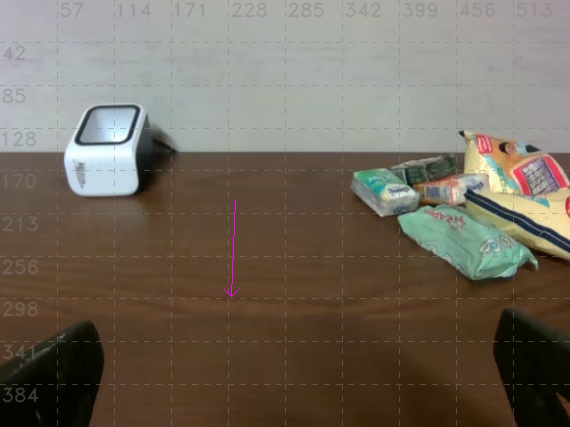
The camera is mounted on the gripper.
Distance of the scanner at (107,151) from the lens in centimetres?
47.1 cm
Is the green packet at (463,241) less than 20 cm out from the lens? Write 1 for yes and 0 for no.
0
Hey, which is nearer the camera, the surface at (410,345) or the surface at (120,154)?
the surface at (410,345)
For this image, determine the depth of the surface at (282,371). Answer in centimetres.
27.9 cm
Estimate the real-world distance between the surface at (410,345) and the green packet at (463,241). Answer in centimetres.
11.8 cm
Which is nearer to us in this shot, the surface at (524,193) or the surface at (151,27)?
the surface at (524,193)
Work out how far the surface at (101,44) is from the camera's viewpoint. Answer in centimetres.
54.4 cm
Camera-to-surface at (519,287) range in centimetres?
34.5 cm
